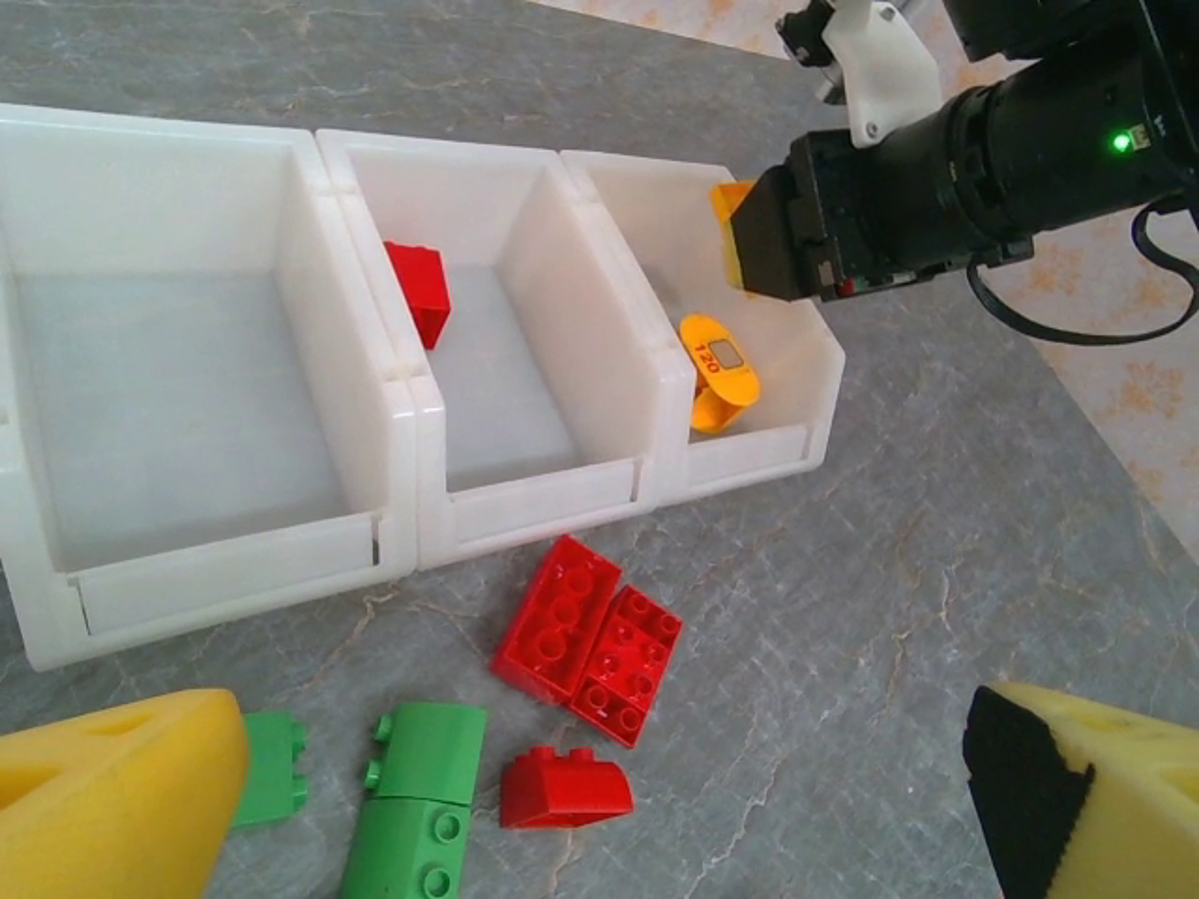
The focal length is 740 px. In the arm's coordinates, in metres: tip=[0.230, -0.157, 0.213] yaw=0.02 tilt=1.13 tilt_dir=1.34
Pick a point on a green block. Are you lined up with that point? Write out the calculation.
Green block: at (276, 791)
Going straight down, the gripper lands at: (322, 871)
Offset right in the image ~ -0.023 m
Offset up in the image ~ 0.017 m
Image right, in the arm's axes = (cos(yaw), sin(yaw)) = (cos(0.02), sin(0.02)) = (1.000, 0.020)
Image up, in the arm's axes = (-sin(yaw), cos(yaw)) = (-0.020, 1.000)
Move = offset right * image right + offset up * image up = -0.023 * (1.000, 0.020) + 0.017 * (-0.020, 1.000) = (-0.023, 0.017) m
Target = tip + move = (0.230, -0.157) + (-0.023, 0.017) = (0.207, -0.140) m
Distance to move = sqrt((-0.023)**2 + 0.017**2) = 0.029 m
Lined up (within 0.02 m)? 0.029 >= 0.02, so no
